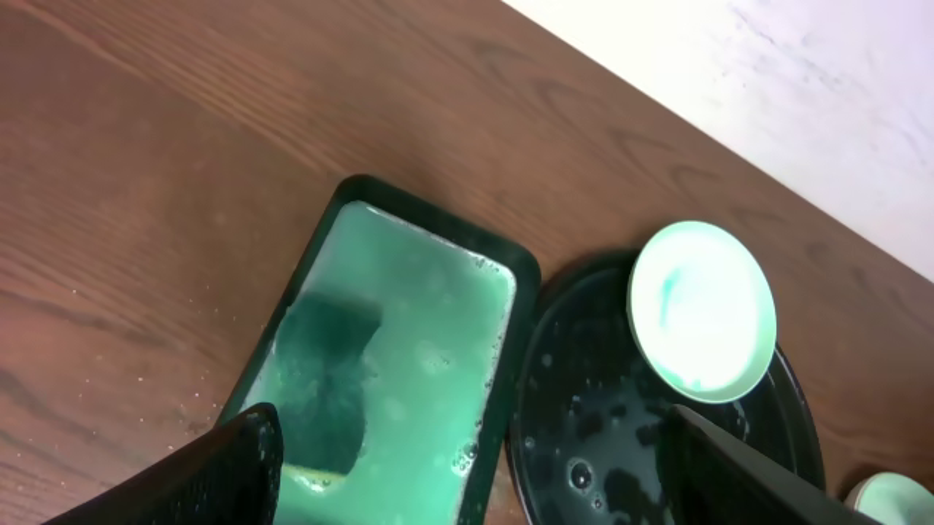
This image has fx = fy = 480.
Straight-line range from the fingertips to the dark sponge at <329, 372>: 0.28 m.
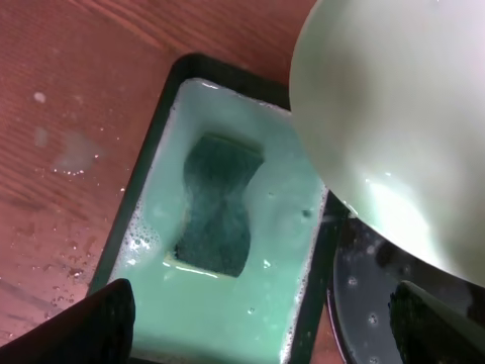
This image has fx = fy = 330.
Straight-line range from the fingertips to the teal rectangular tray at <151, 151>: 0.23 m.
